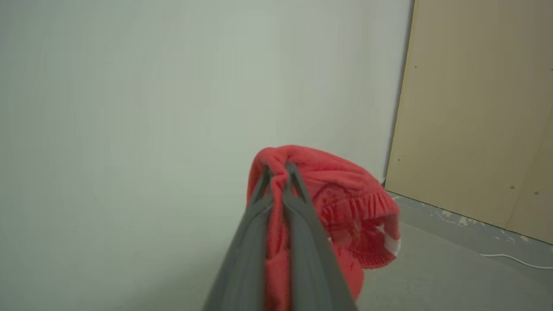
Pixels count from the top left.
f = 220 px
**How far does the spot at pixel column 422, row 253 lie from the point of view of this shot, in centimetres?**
It's about 40.6 cm away.

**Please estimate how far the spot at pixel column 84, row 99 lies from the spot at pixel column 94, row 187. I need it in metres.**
0.135 m

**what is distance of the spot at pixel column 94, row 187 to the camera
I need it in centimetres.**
Depth: 32.8 cm.

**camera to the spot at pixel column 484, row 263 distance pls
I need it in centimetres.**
38.6 cm or so.

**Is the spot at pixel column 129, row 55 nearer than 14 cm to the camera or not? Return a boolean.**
False

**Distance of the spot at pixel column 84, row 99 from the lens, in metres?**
About 0.300 m.

